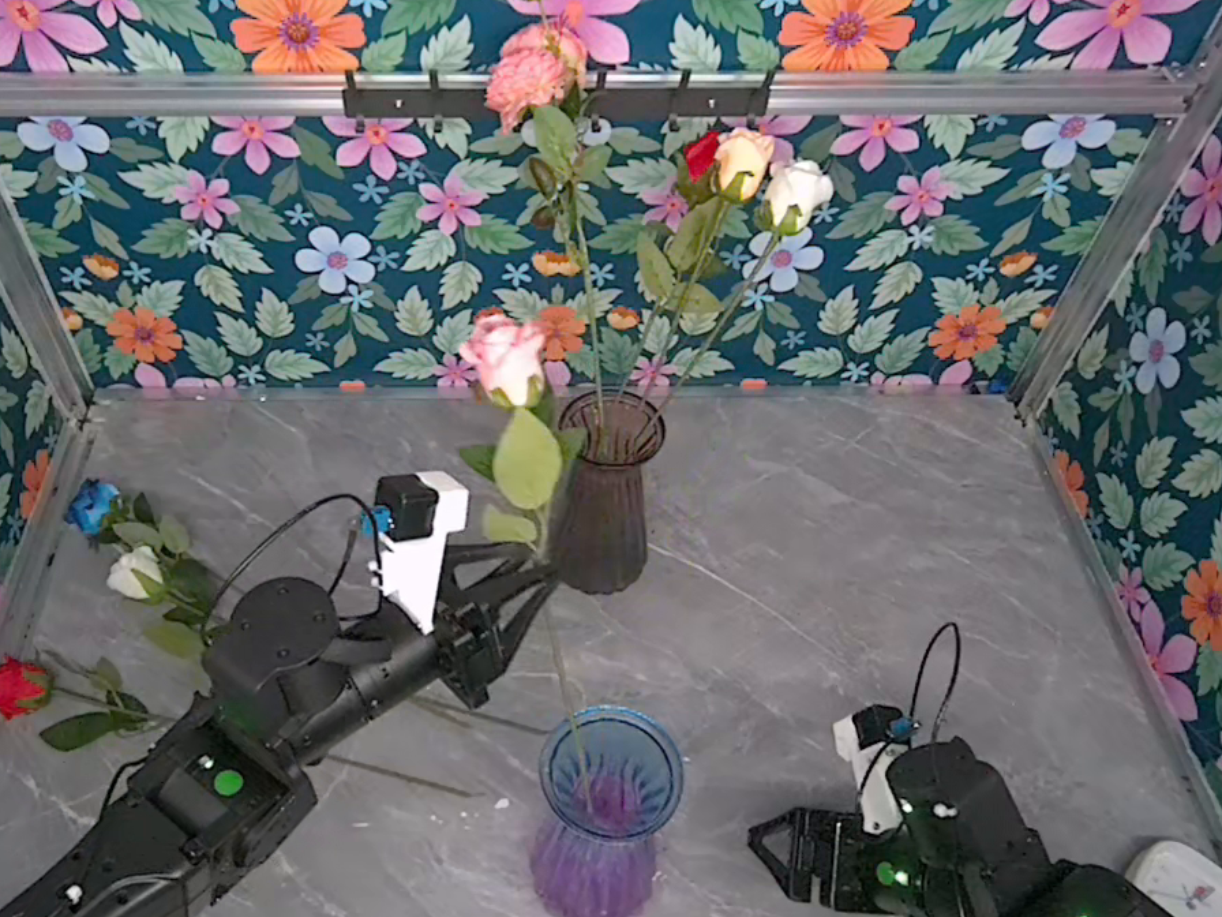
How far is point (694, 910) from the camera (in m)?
0.848
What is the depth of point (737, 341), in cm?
120.5
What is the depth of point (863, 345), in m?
1.211
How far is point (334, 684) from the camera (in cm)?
55.4
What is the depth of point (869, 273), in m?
1.133
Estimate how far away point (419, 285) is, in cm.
114.2
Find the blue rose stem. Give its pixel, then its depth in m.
(96, 509), 1.057 m
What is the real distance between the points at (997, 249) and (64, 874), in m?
1.079
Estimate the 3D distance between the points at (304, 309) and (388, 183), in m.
0.196
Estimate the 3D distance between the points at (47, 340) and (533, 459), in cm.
76.5
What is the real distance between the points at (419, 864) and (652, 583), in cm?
36.7
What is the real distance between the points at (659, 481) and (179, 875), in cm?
74.5
